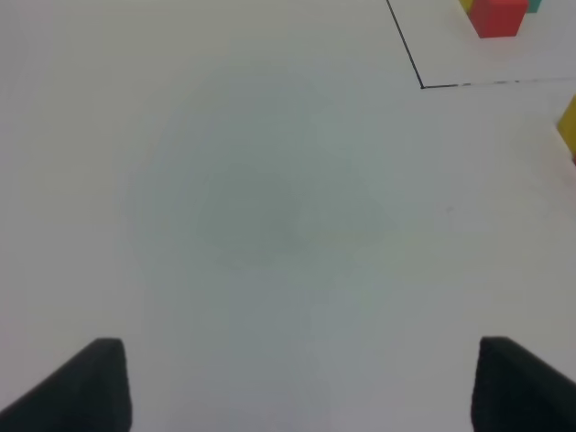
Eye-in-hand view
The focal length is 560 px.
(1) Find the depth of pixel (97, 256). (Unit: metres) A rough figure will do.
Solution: roughly 0.41m
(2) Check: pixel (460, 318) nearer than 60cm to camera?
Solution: yep
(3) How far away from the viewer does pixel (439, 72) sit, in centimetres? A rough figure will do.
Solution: roughly 55cm
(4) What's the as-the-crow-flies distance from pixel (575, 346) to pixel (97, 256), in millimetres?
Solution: roughly 339mm
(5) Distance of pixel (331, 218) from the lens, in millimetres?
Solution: roughly 437mm
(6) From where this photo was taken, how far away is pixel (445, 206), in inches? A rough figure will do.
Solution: roughly 18in
